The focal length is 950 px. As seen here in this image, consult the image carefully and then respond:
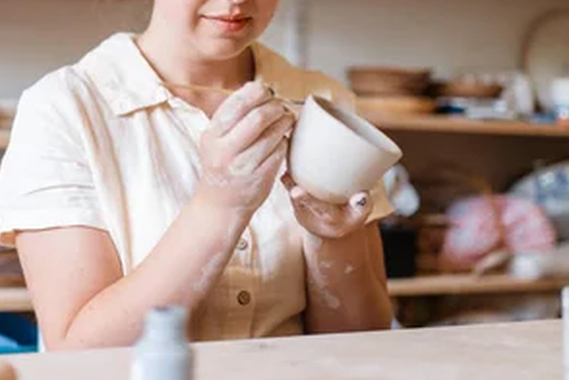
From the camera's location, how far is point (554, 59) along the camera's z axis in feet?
10.1

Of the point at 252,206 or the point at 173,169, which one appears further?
the point at 173,169

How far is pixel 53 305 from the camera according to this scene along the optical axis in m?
1.16

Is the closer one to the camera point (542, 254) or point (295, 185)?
point (295, 185)

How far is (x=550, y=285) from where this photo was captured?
8.65 feet

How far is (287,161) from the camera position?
1.04 m

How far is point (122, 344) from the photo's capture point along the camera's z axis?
1.09m

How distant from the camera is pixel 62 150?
1222 millimetres

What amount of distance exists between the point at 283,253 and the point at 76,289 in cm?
29

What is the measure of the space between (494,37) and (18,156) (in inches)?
83.1

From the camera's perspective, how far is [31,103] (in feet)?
4.14

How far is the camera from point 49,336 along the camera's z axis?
1181mm

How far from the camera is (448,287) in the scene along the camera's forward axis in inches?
97.6

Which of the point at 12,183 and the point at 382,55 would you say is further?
the point at 382,55

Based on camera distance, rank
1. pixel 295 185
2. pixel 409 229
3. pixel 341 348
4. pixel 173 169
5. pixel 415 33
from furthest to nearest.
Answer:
pixel 415 33
pixel 409 229
pixel 173 169
pixel 295 185
pixel 341 348

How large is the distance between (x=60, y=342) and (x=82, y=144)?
0.86ft

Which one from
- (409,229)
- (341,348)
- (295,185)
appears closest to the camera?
(341,348)

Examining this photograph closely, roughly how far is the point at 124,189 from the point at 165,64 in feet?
0.70

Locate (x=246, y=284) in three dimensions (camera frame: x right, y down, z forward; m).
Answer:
(-0.05, 0.12, 1.26)

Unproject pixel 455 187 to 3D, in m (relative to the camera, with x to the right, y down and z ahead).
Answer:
(0.48, -0.01, 2.74)

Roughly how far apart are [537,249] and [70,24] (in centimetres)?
136

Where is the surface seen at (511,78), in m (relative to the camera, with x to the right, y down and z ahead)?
(0.64, -0.32, 2.79)

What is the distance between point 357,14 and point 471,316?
92cm
